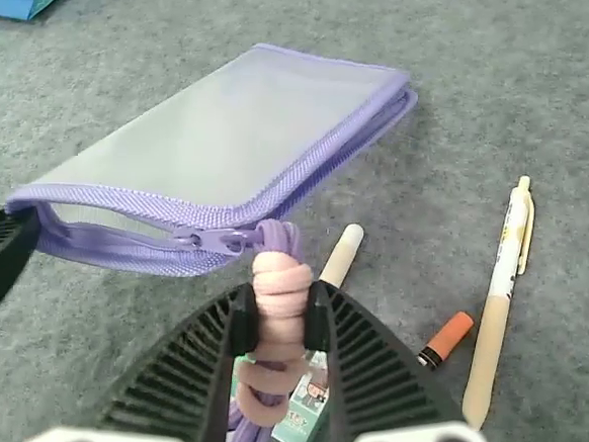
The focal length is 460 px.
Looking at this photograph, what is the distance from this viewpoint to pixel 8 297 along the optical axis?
0.30 m

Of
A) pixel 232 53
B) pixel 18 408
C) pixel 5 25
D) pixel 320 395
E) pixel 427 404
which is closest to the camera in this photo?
pixel 427 404

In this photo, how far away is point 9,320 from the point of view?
0.29 m

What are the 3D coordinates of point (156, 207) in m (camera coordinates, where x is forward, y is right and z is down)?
(0.164, -0.049, -0.005)

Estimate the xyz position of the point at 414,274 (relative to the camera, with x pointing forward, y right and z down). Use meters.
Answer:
(0.250, 0.066, 0.030)

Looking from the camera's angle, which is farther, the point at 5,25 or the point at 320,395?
the point at 5,25

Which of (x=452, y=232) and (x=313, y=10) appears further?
(x=313, y=10)

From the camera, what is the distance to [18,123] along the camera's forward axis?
0.41 metres

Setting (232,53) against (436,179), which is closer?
(436,179)

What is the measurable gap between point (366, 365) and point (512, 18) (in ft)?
1.14

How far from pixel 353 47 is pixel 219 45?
0.12m

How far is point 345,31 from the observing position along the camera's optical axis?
1.257ft

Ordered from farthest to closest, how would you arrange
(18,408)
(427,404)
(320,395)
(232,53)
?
(232,53) > (18,408) > (320,395) > (427,404)

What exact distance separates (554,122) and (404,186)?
0.10m

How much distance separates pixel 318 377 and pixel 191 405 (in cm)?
14.3

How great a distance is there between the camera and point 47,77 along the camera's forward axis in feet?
1.44

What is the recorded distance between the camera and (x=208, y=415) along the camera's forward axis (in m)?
0.08

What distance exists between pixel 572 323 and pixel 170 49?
38.1 centimetres

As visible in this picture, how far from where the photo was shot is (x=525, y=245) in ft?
0.79

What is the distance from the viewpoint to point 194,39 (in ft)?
1.38

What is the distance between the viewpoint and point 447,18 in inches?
14.29

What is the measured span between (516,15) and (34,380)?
41.4cm

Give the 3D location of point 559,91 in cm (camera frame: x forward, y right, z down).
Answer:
(29.8, 17.6, -8.6)
